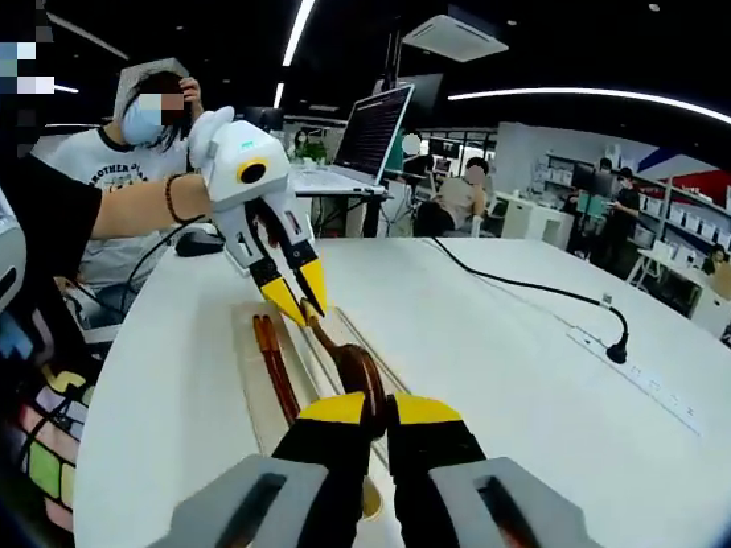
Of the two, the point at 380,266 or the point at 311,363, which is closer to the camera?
the point at 311,363

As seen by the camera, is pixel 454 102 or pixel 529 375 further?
pixel 454 102

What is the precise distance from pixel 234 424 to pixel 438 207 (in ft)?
7.286

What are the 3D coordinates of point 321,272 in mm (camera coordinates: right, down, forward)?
(-38, -1, 244)

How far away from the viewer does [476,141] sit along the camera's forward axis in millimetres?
4978

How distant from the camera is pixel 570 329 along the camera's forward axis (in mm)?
334

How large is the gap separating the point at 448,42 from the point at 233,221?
10.891ft

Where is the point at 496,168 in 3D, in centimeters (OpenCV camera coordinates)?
(267.3, -217.9, 499.7)

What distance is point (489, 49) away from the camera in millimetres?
2074

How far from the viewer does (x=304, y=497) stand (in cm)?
4.5

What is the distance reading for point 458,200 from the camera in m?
2.253

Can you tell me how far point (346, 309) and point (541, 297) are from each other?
351 mm

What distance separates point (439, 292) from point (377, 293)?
0.322 ft

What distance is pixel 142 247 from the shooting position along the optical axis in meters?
0.548

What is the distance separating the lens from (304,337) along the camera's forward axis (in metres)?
0.281

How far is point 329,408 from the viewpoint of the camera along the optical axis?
0.088 metres

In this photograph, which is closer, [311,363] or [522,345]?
[311,363]

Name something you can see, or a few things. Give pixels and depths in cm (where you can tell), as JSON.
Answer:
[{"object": "seated person", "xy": [127, 149]}, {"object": "laptop", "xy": [374, 130], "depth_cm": 59.6}, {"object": "case", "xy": [255, 387], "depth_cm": 20.7}, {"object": "spoon bowl", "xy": [356, 369]}, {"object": "power strip", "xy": [639, 376]}, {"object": "coloured cube", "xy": [38, 457]}]
